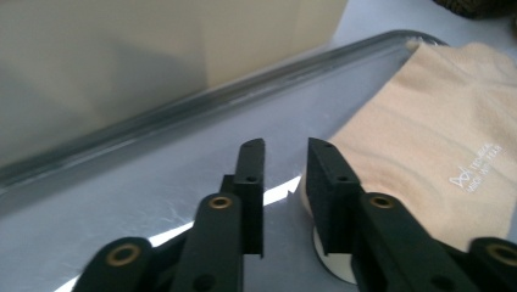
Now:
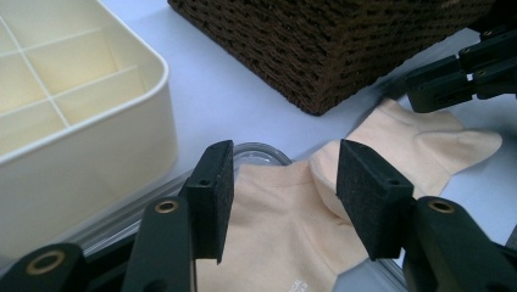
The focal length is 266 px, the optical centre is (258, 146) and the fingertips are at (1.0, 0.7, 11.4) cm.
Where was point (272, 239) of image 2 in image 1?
[453, 106]
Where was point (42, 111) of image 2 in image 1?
out of view
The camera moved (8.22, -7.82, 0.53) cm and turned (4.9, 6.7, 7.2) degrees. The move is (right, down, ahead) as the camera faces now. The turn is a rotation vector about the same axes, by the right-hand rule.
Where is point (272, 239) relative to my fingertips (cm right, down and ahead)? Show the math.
In image 1: (453, 106)
Lens distortion: small
With the camera's turn undone = (453, 106) rotated by (-4.9, -6.7, -7.2) degrees = (402, 111)
Parallax in x = 402 − 272 = 130 px
Pixels from centre = 402 − 258 = 144 px
Depth = (focal length × move right − pixels from centre × move ahead) / parallax = (266 × 8.22 − 144 × 0.53) / 130 = (2186.52 − 76.32) / 130 = 2110.2 / 130 = 16.2 cm
Right of the camera = (x − centre x) × depth / focal length = (272 − 258) × 16.2 / 266 = 0.9 cm
Down from the camera = (y − centre y) × depth / focal length = (239 − 146) × 16.2 / 266 = 5.7 cm
From the fingertips = (right, down, depth) − fingertips = (0.9, 5.7, 16.2) − (1.0, 0.7, 11.4) = (-0.1, 5.0, 4.8) cm
Would the fingertips close on that exact spot? no
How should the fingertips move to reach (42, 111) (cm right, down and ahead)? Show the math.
In image 1: out of view, so can't triangulate
Estimated depth ≈ 16.2 cm
Right of the camera ≈ -13.4 cm
Down from the camera ≈ -2.2 cm
From the fingertips = (right, down, depth) − fingertips = (-13.4, -2.2, 16.2) − (1.0, 0.7, 11.4) = (-14.4, -2.9, 4.8) cm
Would the fingertips close on that exact spot? no
